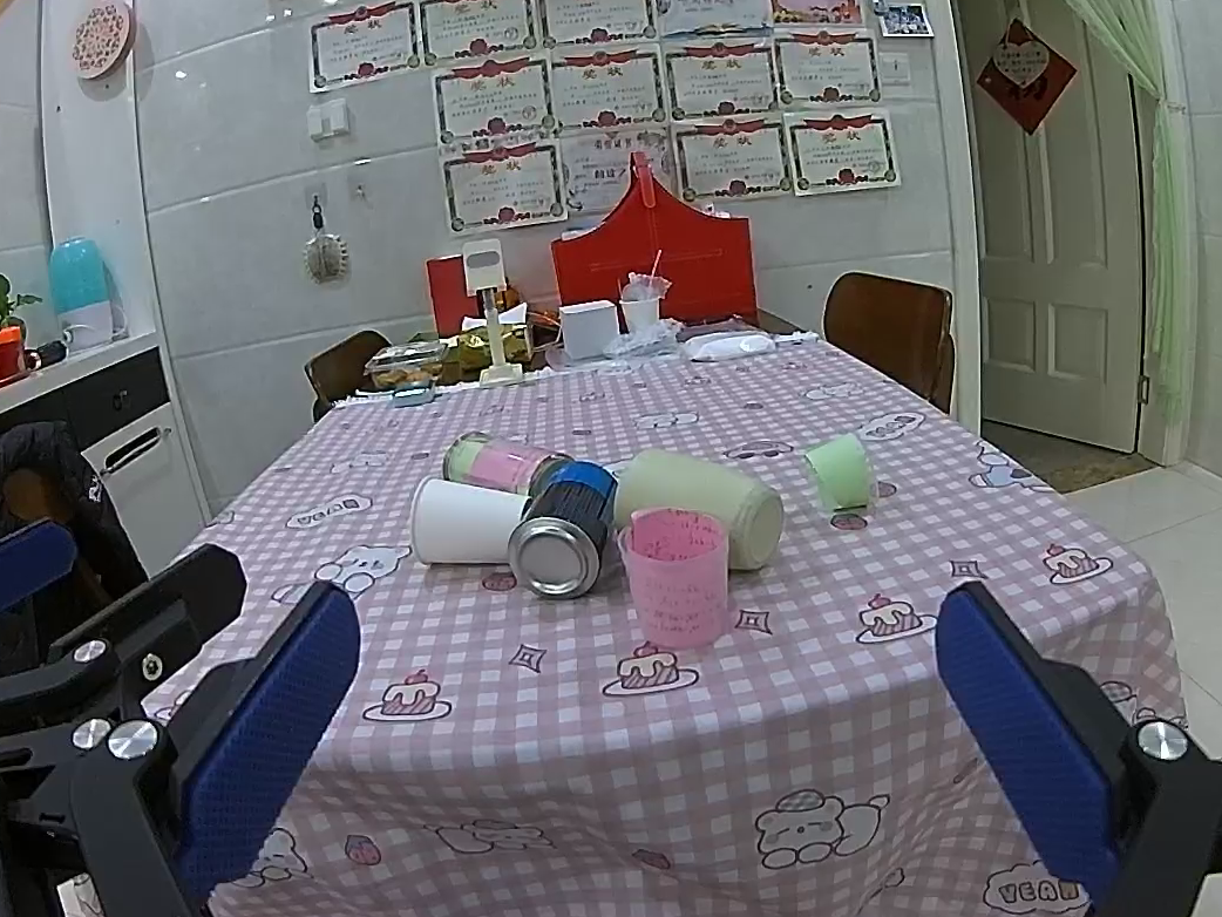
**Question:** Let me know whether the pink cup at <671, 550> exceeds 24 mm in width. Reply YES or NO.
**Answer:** YES.

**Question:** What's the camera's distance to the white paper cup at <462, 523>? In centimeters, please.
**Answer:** 53.3 cm.

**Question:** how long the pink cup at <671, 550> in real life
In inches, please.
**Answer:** 3.5 in.

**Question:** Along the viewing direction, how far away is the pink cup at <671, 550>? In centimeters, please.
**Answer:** 43.7 cm.

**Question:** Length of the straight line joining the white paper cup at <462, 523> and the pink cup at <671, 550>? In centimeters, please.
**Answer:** 18.2 cm.

